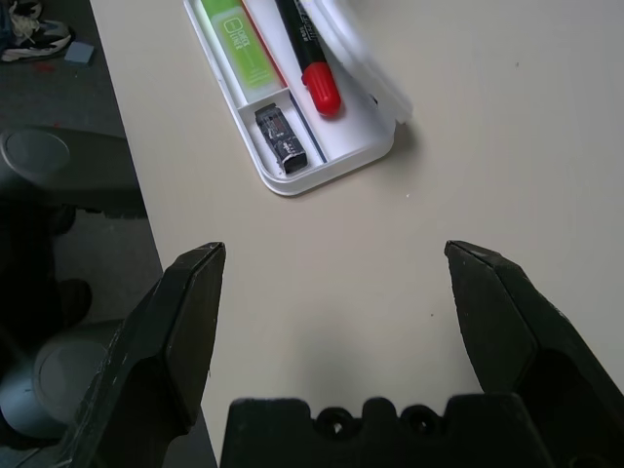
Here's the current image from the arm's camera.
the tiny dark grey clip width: 0.017 meters.
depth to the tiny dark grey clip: 0.232 meters.
